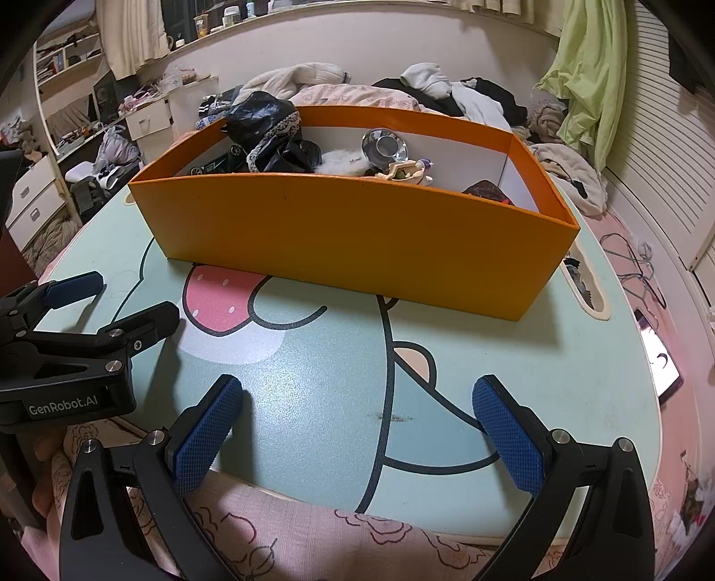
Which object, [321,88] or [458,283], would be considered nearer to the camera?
[458,283]

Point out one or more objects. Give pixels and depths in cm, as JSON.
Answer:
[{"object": "orange box", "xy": [358, 237], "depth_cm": 11.7}, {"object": "black pouch", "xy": [264, 121], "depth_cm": 14.7}]

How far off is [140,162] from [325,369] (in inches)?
69.22

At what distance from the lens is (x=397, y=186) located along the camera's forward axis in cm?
9.2

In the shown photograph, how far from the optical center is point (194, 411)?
0.074 m

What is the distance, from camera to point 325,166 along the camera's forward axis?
0.193 m

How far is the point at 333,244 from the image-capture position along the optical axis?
12.3 cm

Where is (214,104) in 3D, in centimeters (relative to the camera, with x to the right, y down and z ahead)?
(-74.3, -102.0, 102.9)

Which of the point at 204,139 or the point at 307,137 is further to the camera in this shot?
the point at 307,137

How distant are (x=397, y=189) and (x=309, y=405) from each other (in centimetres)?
9.5

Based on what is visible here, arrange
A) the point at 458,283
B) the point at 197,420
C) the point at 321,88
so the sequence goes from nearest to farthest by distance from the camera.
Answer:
the point at 197,420, the point at 458,283, the point at 321,88

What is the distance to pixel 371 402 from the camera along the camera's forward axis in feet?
0.370

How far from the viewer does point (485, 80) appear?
0.745m

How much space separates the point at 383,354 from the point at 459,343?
0.128 ft

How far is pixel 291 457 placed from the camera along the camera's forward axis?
0.097 m

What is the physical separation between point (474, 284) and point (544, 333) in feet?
0.193

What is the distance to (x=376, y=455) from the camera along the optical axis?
0.322 feet

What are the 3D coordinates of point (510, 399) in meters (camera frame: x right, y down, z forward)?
(0.055, 0.036, 0.081)
